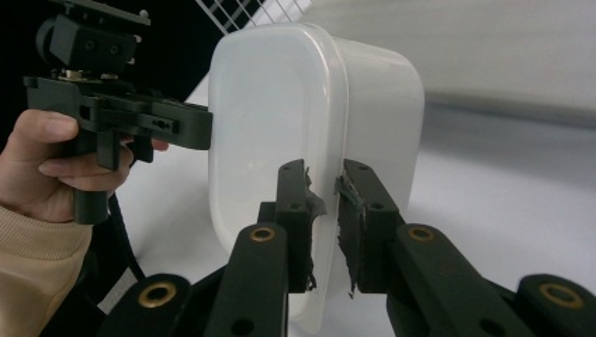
[INFO] depth excess of the surface at (137, 93) over the surface at (336, 200) (centimetres): 13
[INFO] the surface at (44, 114) distance from lens (centimetres): 18
[INFO] sensor-to-surface at (560, 160) distance (centimetres): 19
[INFO] the surface at (349, 134) range from camera (centimetres): 11
[INFO] camera-to-surface at (259, 184) distance (centimetres): 16
[INFO] distance from the surface at (349, 134) to the surface at (381, 277) (centimetres): 5
[INFO] camera depth of the surface at (381, 277) (centimetres): 8
